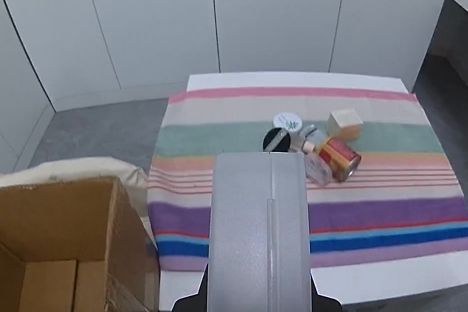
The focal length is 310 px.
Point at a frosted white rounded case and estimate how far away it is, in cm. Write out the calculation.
Location: (259, 258)
Endpoints: (208, 273), (310, 273)
Size in pixels = 310 − 208 = 102 px
Physical size ≈ 2.9 cm
Distance from the camera = focal length × physical size ÷ size in pixels = 310 × 2.9 ÷ 102 = 8.8 cm
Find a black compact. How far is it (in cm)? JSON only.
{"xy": [276, 141], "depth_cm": 54.3}
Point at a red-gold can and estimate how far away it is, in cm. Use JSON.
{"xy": [339, 157], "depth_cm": 49.6}
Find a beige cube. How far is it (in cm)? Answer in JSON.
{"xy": [344, 122], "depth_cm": 54.0}
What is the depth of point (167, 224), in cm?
46.9
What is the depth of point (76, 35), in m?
1.009
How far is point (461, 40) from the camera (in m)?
1.472
